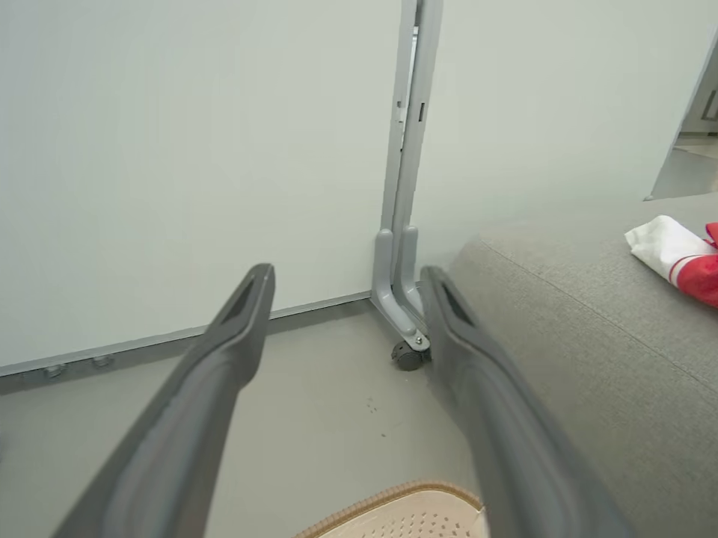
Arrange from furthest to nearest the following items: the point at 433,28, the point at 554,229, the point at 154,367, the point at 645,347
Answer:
1. the point at 154,367
2. the point at 433,28
3. the point at 554,229
4. the point at 645,347

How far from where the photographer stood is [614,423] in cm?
39.3

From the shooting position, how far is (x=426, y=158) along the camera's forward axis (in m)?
0.775

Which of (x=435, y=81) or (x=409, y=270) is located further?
(x=409, y=270)

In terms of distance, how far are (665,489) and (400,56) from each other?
698 millimetres

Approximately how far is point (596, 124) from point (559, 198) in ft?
0.674

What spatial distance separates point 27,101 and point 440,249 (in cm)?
82.4

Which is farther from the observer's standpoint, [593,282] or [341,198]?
[341,198]

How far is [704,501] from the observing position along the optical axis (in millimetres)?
327

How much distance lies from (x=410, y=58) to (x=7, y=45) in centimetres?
60.3

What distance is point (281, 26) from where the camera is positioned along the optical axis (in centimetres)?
53.7

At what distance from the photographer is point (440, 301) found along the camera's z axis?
97 millimetres

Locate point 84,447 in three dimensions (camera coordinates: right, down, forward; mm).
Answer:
(-445, 291, 559)

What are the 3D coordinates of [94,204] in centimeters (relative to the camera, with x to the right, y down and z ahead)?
(-40.9, -10.0, 53.3)

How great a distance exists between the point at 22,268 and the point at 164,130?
1.030 feet

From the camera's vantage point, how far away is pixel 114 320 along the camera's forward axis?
2.082 feet

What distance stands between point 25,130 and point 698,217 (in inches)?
41.86

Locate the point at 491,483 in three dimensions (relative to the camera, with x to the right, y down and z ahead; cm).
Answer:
(2.5, 4.0, 7.0)

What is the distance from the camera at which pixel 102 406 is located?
0.629 m

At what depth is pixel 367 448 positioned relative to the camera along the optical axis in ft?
2.018

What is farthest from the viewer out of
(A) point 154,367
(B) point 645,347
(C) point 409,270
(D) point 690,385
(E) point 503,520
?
(C) point 409,270

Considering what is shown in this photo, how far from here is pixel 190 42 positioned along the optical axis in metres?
0.492

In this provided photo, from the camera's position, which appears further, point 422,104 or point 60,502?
point 422,104
